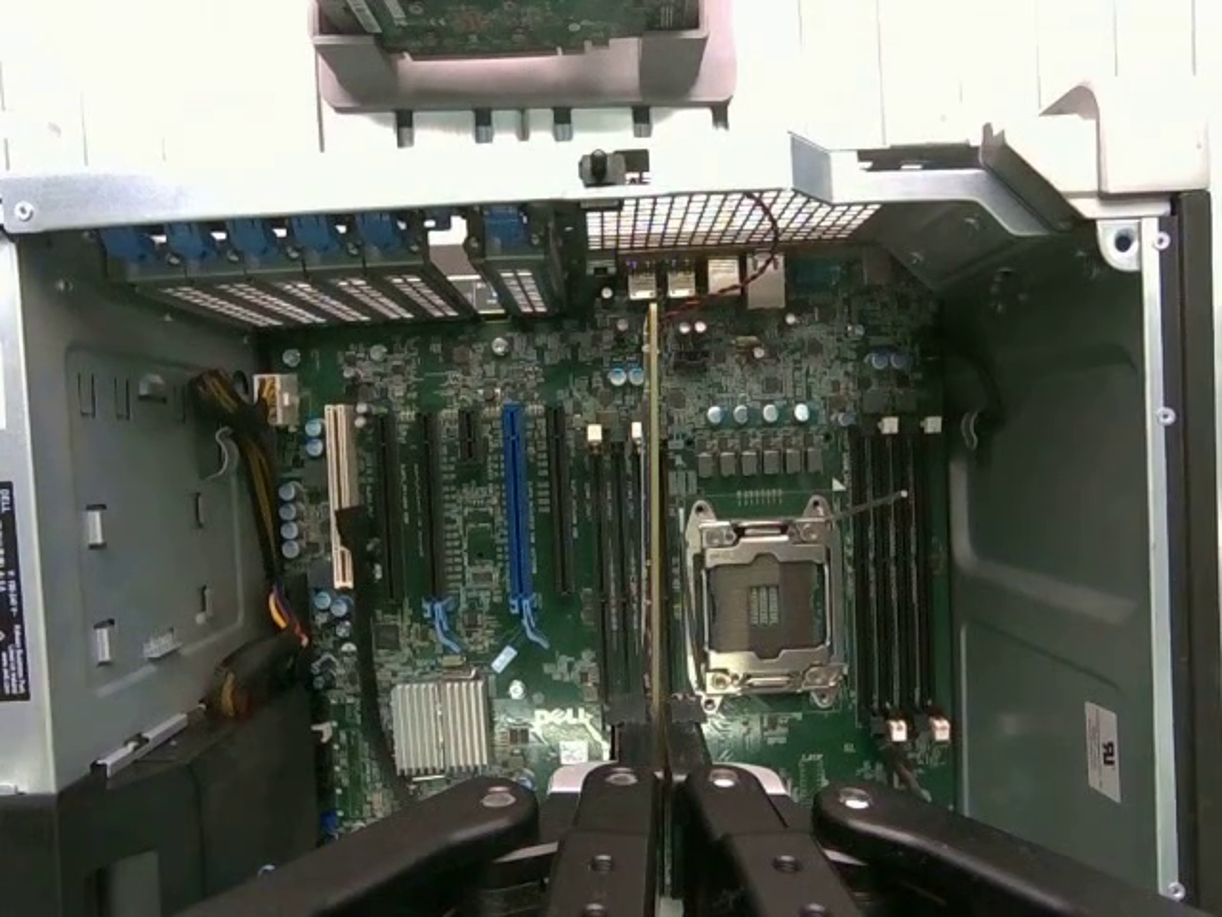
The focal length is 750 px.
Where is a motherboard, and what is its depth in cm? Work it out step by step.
Position in the image: (468, 497)
Opposite edges: (285, 558), (947, 523)
Size in the image = sqrt((947 - 285)^2 + (558 - 523)^2) = 663 px
Physical size: about 31.9 cm
Depth = focal length * physical size / size in the image = 750 * 31.9 / 663 = 36.1 cm
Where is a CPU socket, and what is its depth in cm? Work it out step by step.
Position in the image: (766, 597)
Opposite edges: (759, 521), (767, 693)
Size in the image = sqrt((767 - 759)^2 + (693 - 521)^2) = 172 px
Physical size: about 8.3 cm
Depth = focal length * physical size / size in the image = 750 * 8.3 / 172 = 36.2 cm
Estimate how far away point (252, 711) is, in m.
0.30
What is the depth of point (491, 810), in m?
0.10
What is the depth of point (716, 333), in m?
0.36
